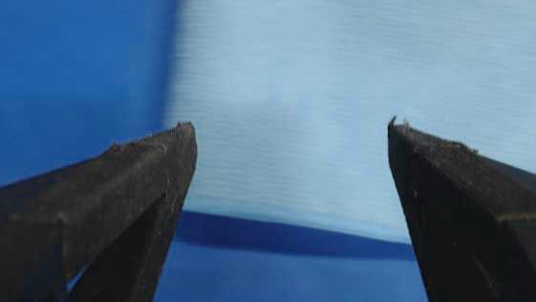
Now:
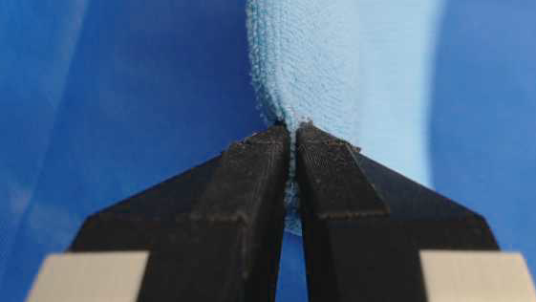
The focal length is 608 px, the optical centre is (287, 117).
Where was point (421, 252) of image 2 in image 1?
on the gripper
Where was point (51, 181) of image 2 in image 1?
out of view
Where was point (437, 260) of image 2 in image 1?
on the gripper
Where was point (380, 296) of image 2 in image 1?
on the gripper
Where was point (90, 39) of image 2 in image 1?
out of view
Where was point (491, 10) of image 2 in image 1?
out of view
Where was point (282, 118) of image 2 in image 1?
moved
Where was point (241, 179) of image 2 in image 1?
on the gripper
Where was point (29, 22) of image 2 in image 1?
out of view
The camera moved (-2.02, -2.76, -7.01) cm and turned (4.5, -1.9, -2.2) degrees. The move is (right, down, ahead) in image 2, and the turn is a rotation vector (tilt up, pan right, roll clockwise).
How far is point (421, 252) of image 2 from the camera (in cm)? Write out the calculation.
Same point in image 1: it moves with the camera, so can't triangulate
Depth by eye ≈ 8.4 cm
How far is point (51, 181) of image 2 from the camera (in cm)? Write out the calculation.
Same point in image 1: out of view, so can't triangulate
Depth by eye ≈ 30.4 cm
